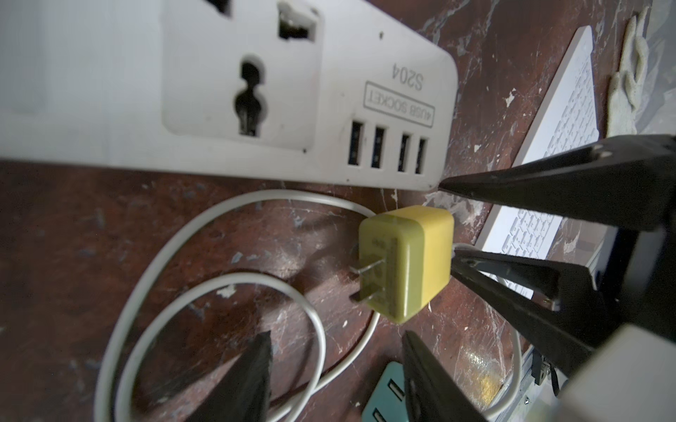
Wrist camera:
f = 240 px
<question>If the camera moved only as far as the yellow charger near <407, 236> is away, would it still fall short of the power strip near <292, 90>? Return JSON.</question>
<answer>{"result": "no"}</answer>
<question>A hand sweeping in sideways from the right side of the frame would come level with which one first, the yellow charger near <407, 236> or the power strip near <292, 90>? Return JSON.</question>
<answer>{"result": "the yellow charger"}</answer>
<question>If the power strip near <292, 90> and the yellow charger near <407, 236> were packed in a box in reverse order from how the photo shows them, which side would the power strip near <292, 90> be on, left or right? Return JSON.</question>
<answer>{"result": "right"}</answer>
<question>If a photographer sorted just the power strip near <292, 90> and the yellow charger near <407, 236> into near and far layers, would the power strip near <292, 90> go in the foreground or the background? Return JSON.</question>
<answer>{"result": "the foreground"}</answer>
